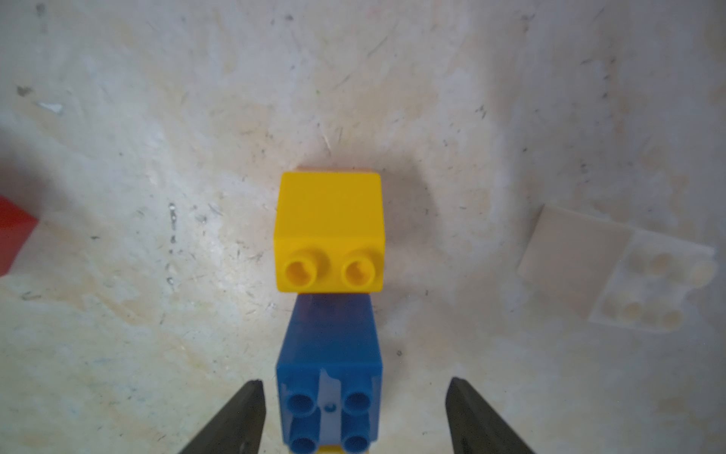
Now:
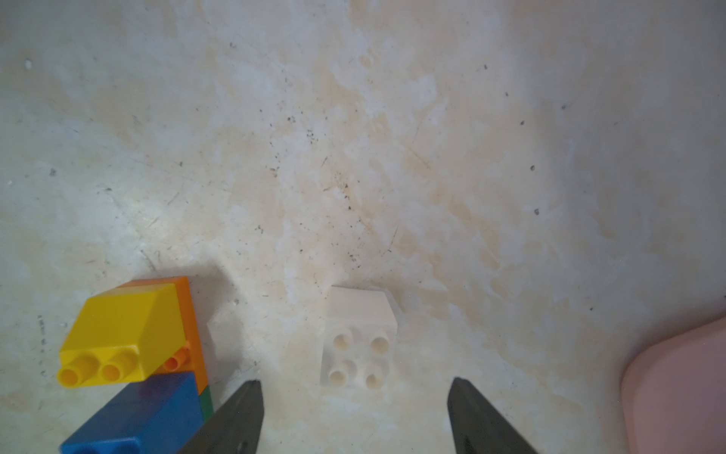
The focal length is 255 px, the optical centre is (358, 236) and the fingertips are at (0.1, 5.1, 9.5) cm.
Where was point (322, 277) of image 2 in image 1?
[538, 191]
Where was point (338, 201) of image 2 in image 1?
[595, 82]
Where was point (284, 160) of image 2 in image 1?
[544, 6]
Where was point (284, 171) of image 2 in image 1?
[539, 23]
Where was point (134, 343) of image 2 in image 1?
[380, 239]
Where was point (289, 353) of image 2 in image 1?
[470, 284]
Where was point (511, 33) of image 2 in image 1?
out of view
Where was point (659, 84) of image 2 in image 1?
out of view
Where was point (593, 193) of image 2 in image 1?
out of view
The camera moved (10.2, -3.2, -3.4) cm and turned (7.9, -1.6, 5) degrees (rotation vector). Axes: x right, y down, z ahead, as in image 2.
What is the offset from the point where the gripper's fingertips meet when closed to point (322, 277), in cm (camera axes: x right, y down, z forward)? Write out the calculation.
Same point in image 1: (538, 191)
Lens distortion: small
Corrected for the turn = (538, 191) rotated by (-7.9, 1.6, -5) degrees = (542, 210)
Disparity in x = 542 - 322 = 220 px
Pixels from centre = 542 - 358 = 184 px
Depth = (focal length * move right - pixels from centre * move ahead) / disparity = (255 * 10.2 - 184 * (-3.4)) / 220 = (2601 - (-625.6)) / 220 = 3226.6 / 220 = 14.7 cm
Right of the camera ~ -2.0 cm
Down from the camera ~ 2.2 cm
Offset = (right, down, depth) - fingertips = (-2.0, 2.2, 14.7) - (0.1, 5.1, 9.5) = (-2.1, -2.9, 5.2) cm
Between the fingers? no
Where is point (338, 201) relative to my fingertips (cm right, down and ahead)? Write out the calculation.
Same point in image 1: (595, 82)
Lens distortion: small
Corrected for the turn = (595, 82) rotated by (-7.9, 1.6, -5) degrees = (578, 105)
Disparity in x = 578 - 338 = 240 px
Pixels from centre = 578 - 358 = 220 px
Depth = (focal length * move right - pixels from centre * move ahead) / disparity = (255 * 10.2 - 220 * (-3.4)) / 240 = (2601 - (-748)) / 240 = 3349 / 240 = 14.0 cm
Right of the camera = (x - centre x) * depth / focal length = (338 - 358) * 14.0 / 255 = -1.1 cm
Down from the camera = (y - centre y) * depth / focal length = (201 - 236) * 14.0 / 255 = -1.9 cm
Offset = (right, down, depth) - fingertips = (-1.1, -1.9, 14.0) - (0.1, 5.1, 9.5) = (-1.2, -7.0, 4.5) cm
Between the fingers? no
